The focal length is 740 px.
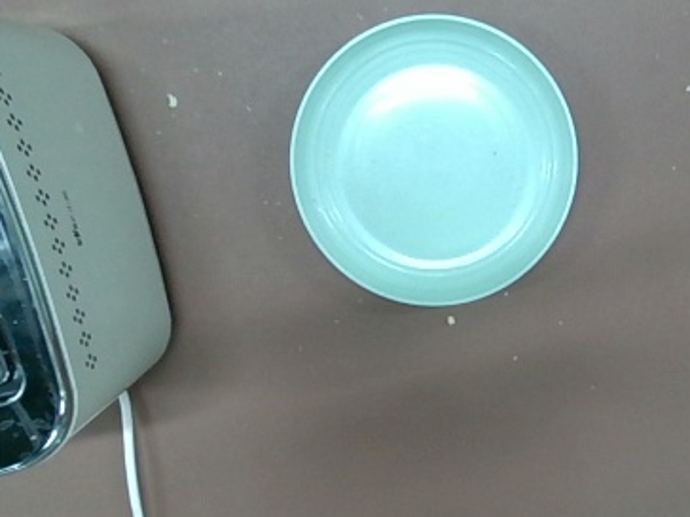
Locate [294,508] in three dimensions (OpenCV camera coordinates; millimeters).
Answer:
(-40, 202, 592)

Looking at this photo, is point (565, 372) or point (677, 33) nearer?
point (677, 33)

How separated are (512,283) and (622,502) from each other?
0.207 m

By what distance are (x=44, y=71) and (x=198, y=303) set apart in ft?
0.630

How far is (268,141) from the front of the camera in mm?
541

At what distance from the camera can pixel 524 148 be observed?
513mm

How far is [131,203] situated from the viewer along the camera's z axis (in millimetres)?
524

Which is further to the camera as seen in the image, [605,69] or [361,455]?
[361,455]

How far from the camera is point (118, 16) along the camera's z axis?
53.6 centimetres

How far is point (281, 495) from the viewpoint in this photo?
591mm

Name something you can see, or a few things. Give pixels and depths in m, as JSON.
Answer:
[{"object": "toaster", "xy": [61, 201], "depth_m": 0.429}]

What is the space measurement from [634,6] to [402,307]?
0.886 feet

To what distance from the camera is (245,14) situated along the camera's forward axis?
1.728 ft

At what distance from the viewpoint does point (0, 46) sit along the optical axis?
417 mm

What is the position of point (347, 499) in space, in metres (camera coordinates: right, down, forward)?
(0.003, 0.194, 0.586)

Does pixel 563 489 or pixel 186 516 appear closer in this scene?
pixel 563 489

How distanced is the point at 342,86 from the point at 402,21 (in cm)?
5.9

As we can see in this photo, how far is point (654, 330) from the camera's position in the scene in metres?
0.535
